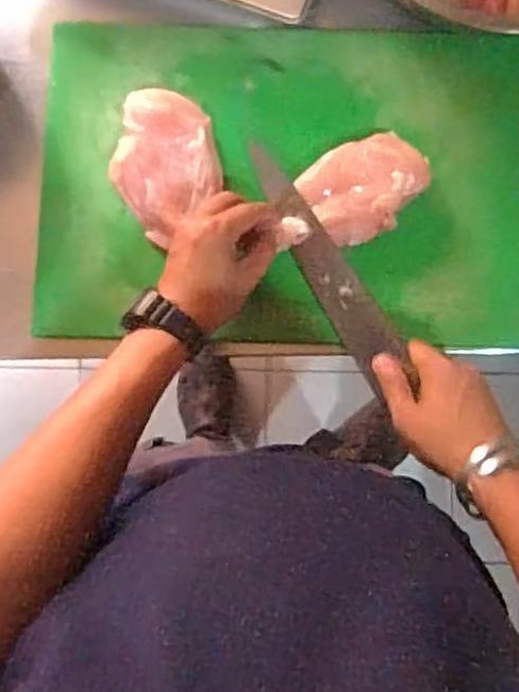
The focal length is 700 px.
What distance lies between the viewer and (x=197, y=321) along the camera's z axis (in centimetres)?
56.2

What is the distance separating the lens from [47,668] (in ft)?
1.386

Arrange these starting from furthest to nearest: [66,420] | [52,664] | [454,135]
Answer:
1. [454,135]
2. [66,420]
3. [52,664]

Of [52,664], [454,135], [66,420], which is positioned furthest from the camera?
[454,135]

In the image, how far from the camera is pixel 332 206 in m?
0.614

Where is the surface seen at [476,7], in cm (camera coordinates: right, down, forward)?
(20.9, -32.6, 63.5)

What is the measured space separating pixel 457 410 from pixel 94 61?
454 millimetres

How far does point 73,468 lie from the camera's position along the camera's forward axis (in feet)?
1.558

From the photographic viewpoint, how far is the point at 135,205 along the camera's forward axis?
63.1 cm

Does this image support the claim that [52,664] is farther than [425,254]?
No

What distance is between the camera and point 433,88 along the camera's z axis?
0.601 metres

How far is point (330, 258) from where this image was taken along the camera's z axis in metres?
0.609

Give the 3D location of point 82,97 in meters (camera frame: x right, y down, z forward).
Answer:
(-0.164, -0.233, 0.642)

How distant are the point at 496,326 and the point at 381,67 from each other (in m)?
0.260

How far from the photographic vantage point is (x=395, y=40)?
0.605 m

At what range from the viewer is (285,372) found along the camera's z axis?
1470mm

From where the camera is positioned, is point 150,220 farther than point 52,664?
Yes

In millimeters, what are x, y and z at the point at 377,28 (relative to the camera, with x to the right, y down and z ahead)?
(107, -291, 609)

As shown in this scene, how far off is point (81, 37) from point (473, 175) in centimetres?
38.5

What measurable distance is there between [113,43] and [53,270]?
0.727 ft

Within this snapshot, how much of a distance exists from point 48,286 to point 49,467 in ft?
0.735

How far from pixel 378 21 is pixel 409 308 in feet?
0.865

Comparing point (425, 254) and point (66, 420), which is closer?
point (66, 420)
